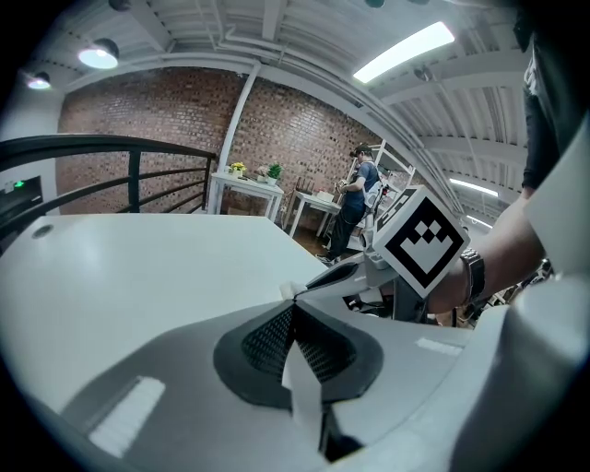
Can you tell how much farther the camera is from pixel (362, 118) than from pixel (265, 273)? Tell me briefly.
The difference in camera distance, pixel (362, 118) minus pixel (265, 273), is 1.73 m.
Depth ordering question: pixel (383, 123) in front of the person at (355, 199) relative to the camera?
no
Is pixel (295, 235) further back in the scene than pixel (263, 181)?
yes
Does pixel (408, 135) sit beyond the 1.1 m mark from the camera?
yes
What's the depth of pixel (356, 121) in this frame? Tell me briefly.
In camera coordinates, pixel (356, 121) has a depth of 2.03 m.
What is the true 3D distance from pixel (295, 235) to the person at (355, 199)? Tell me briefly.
Measured point to point, pixel (295, 235) and the person at (355, 199) are 1.31 m apart.
